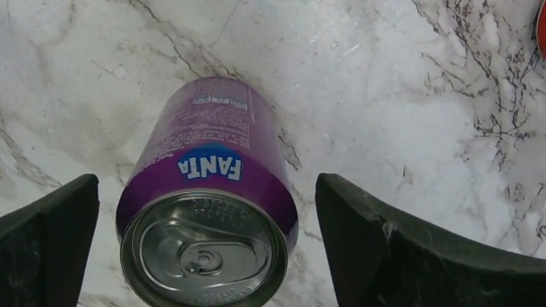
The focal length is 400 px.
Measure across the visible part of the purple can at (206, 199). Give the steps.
Physical span ≈ 5.9 cm
Endpoints: (133, 174), (297, 230)
Span in pixels = √((297 - 133)² + (230 - 174)²) = 173 px
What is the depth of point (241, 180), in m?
0.12
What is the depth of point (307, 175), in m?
0.24
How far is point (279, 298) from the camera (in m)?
0.28
